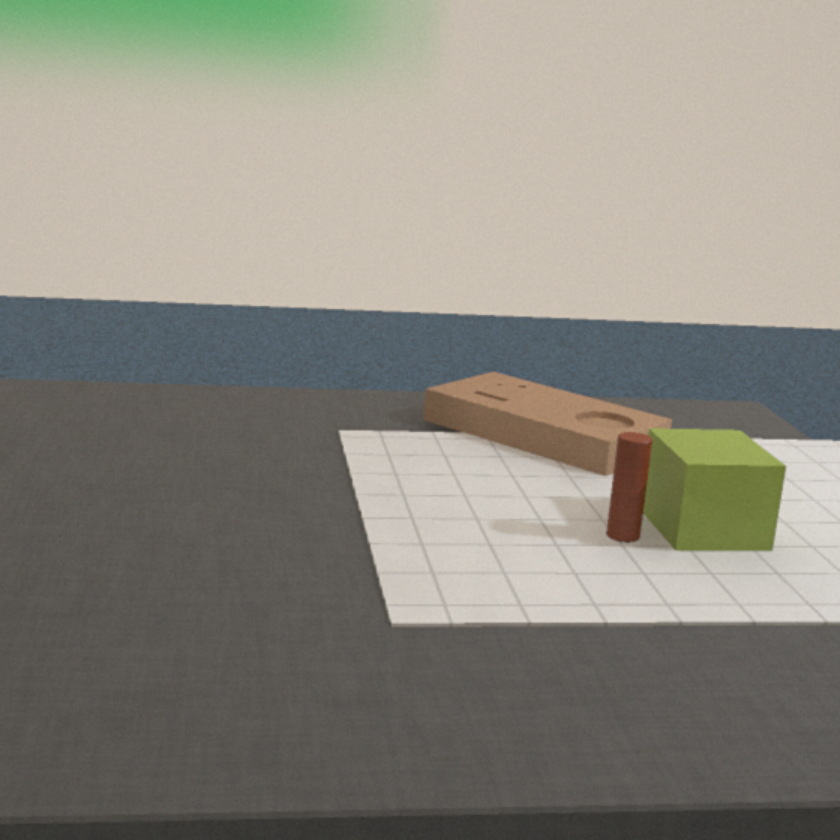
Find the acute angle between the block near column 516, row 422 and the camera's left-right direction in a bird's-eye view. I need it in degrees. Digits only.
40
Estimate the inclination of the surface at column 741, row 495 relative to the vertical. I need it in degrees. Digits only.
0
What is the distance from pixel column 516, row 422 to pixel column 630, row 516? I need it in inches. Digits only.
8
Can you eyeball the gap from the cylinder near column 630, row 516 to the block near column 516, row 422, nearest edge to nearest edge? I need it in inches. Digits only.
4
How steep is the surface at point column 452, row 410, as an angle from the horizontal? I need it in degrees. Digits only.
90
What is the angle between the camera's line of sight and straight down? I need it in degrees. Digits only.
73
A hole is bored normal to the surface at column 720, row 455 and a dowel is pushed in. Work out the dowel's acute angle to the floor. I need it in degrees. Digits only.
90
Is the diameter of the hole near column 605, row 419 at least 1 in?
yes
